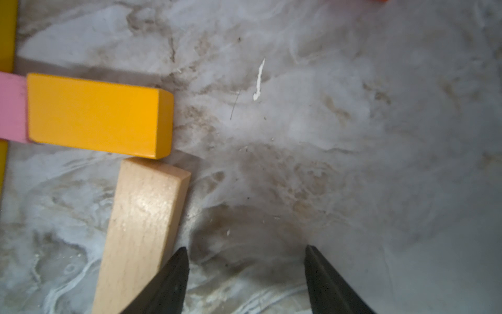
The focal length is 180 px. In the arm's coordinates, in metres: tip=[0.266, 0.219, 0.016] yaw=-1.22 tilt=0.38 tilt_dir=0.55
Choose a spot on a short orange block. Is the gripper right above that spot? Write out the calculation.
Short orange block: at (95, 114)
Spot straight below the gripper: (249, 252)
Error right in the picture ≈ -0.067 m
Error up in the picture ≈ 0.068 m
Picture right, in the arm's axes = (cos(yaw), sin(yaw)) = (cos(-1.22), sin(-1.22)) = (0.344, -0.939)
Picture up, in the arm's axes = (-sin(yaw), cos(yaw)) = (0.939, 0.344)
Move = error right × picture right + error up × picture up = -0.067 × (0.344, -0.939) + 0.068 × (0.939, 0.344) = (0.041, 0.086) m
Target = tip + move = (0.266, 0.219) + (0.041, 0.086) = (0.307, 0.305) m
Length of the move = √(0.041² + 0.086²) = 0.095 m
Lined up (within 0.02 m)? 0.095 ≥ 0.02, so no
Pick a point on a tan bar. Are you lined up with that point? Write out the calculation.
Tan bar: at (141, 225)
Spot straight below the gripper: (249, 252)
Error right in the picture ≈ -0.049 m
Error up in the picture ≈ 0.020 m
Picture right, in the arm's axes = (cos(yaw), sin(yaw)) = (cos(-1.22), sin(-1.22)) = (0.344, -0.939)
Picture up, in the arm's axes = (-sin(yaw), cos(yaw)) = (0.939, 0.344)
Move = error right × picture right + error up × picture up = -0.049 × (0.344, -0.939) + 0.020 × (0.939, 0.344) = (0.002, 0.053) m
Target = tip + move = (0.266, 0.219) + (0.002, 0.053) = (0.268, 0.272) m
Length of the move = √(0.002² + 0.053²) = 0.053 m
Lined up (within 0.02 m)? 0.053 ≥ 0.02, so no
